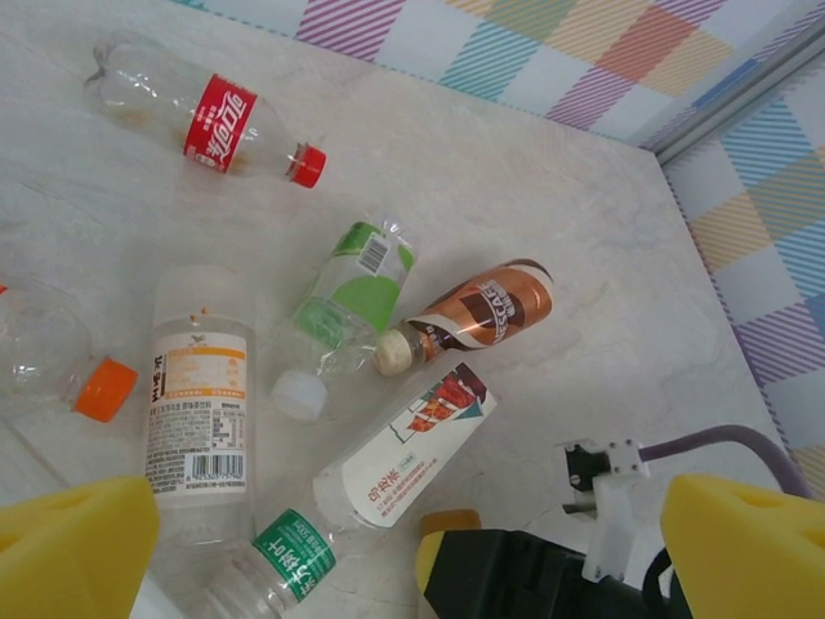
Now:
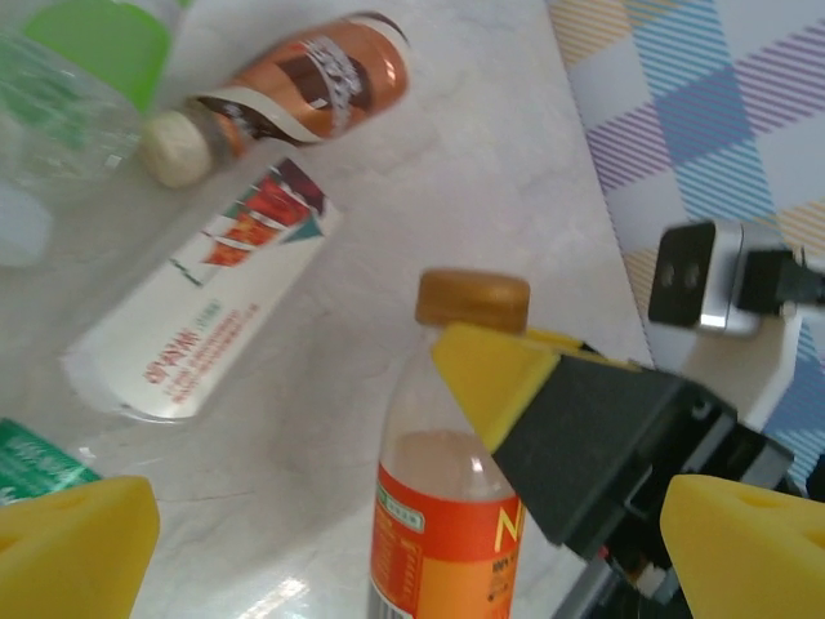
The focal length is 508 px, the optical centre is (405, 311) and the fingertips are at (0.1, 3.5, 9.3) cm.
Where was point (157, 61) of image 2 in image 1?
[391, 305]
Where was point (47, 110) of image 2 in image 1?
[334, 335]
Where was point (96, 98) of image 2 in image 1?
[359, 328]
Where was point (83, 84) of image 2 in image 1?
[353, 321]
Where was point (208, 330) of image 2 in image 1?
[406, 472]
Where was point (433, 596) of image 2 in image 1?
out of view
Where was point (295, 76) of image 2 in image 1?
[470, 306]
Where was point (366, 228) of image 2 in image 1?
[517, 410]
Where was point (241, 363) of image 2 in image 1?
[422, 498]
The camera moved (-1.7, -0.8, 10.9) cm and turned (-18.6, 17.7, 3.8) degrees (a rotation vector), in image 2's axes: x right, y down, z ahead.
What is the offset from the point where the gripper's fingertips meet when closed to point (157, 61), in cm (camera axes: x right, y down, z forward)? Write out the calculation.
Match in image 1: (391, 305)
Lens distortion: small
With the camera's turn undone = (391, 305) rotated by (18.6, -17.7, -3.8) degrees = (213, 133)
Shift in y = 133 - 61 = 72 px
Pixels from centre = 133 - 311 = -178 px
Depth = (focal length · move down - pixels from centre · move ahead) / shift = (508 · (-0.8) - (-178) · 10.9) / 72 = (-406.4 - (-1940.2)) / 72 = 1533.8 / 72 = 21.3 cm
Right of the camera ≈ -10.5 cm
Down from the camera ≈ -10.7 cm
From the fingertips = (right, down, depth) - fingertips = (-10.5, -10.7, 21.3) - (0.1, 3.5, 9.3) = (-10.6, -14.2, 12.0) cm
If I closed now, would that point be between the fingertips? no
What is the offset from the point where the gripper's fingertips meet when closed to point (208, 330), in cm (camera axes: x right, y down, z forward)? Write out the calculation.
Match in image 1: (406, 472)
Lens distortion: small
With the camera's turn undone = (406, 472) rotated by (18.6, -17.7, -3.8) degrees = (252, 309)
Shift in x = 252 - 208 = 44 px
Pixels from centre = 252 - 405 = -153 px
Depth = (focal length · move right - pixels from centre · move ahead) / shift = (508 · (-1.7) - (-153) · 10.9) / 44 = (-863.6 - (-1667.7)) / 44 = 804.1 / 44 = 18.3 cm
Right of the camera = (x - centre x) · depth / focal length = (208 - 405) · 18.3 / 508 = -7.1 cm
Down from the camera = (y - centre y) · depth / focal length = (330 - 311) · 18.3 / 508 = 0.7 cm
From the fingertips = (right, down, depth) - fingertips = (-7.1, 0.7, 18.3) - (0.1, 3.5, 9.3) = (-7.2, -2.8, 9.0) cm
If I closed now, would that point be between the fingertips? no
